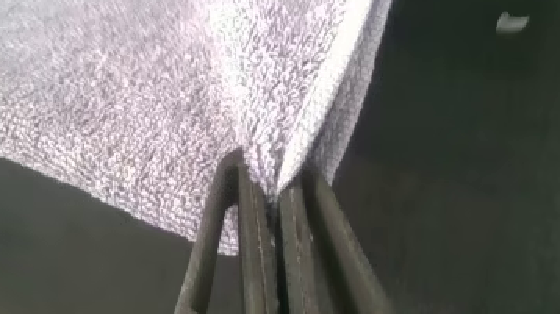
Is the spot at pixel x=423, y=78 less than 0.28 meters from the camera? Yes.
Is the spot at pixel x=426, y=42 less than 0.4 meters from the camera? Yes.
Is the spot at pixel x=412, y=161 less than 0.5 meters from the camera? Yes.
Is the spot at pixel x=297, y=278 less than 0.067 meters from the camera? No.
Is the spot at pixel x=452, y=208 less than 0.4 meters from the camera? Yes.
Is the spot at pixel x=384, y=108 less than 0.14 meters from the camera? No.
